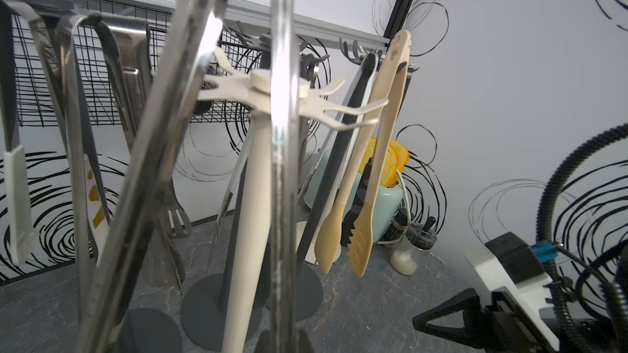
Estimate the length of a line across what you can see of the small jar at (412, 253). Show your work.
Actual span ≈ 13.2 cm
Edge pixels: (401, 273), (430, 225)
Span in the image = √((430 - 401)² + (273 - 225)²) = 56 px
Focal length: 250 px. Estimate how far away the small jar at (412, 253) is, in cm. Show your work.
Distance from the camera = focal length × actual span / span in the image = 250 × 13.2 / 56 = 58.9 cm
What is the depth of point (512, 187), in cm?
58.9
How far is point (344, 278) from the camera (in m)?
0.576
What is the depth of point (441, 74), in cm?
65.2
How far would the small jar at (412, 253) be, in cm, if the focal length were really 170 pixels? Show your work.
Distance from the camera = focal length × actual span / span in the image = 170 × 13.2 / 56 = 40.1 cm
